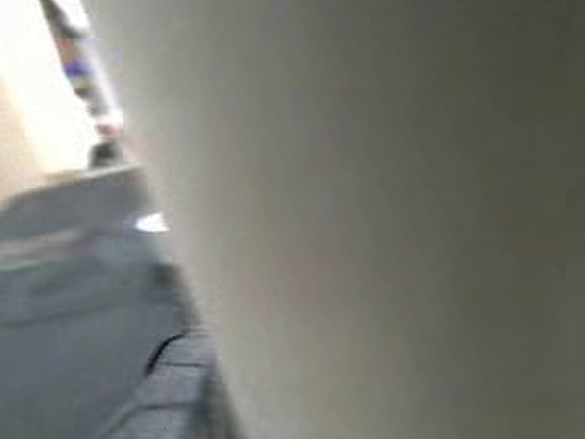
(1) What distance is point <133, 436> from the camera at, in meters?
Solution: 0.070 m
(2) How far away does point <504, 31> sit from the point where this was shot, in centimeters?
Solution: 4.1 cm
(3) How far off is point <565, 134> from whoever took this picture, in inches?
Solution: 1.7 in
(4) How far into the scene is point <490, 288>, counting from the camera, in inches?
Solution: 1.8 in
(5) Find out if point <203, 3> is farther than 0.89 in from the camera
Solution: yes
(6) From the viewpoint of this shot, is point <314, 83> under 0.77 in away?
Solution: no
